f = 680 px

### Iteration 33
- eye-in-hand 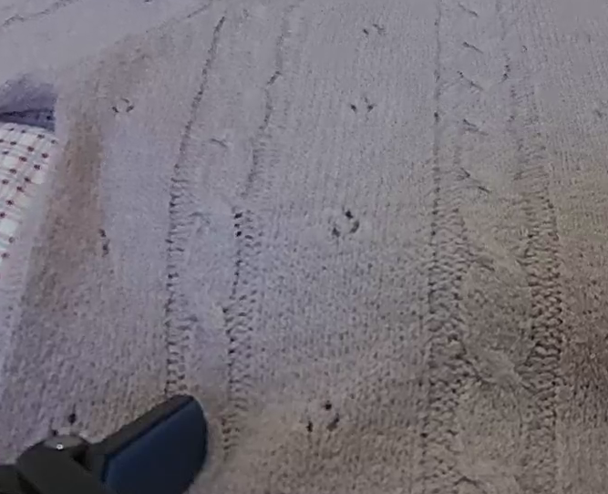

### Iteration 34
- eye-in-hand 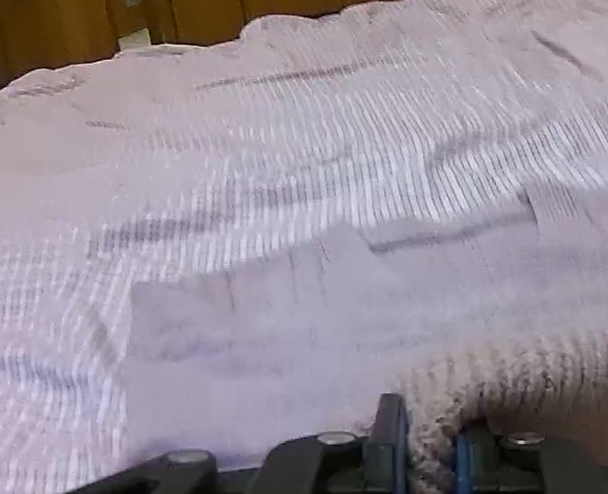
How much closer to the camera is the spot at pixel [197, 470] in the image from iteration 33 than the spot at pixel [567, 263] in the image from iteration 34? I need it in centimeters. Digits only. 26.2
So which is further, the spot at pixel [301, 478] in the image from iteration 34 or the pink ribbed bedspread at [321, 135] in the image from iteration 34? pink ribbed bedspread at [321, 135] in the image from iteration 34
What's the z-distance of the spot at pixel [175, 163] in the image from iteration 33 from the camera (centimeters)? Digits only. 19.7
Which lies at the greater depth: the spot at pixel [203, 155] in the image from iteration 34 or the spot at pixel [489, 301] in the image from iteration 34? spot at pixel [203, 155] in the image from iteration 34
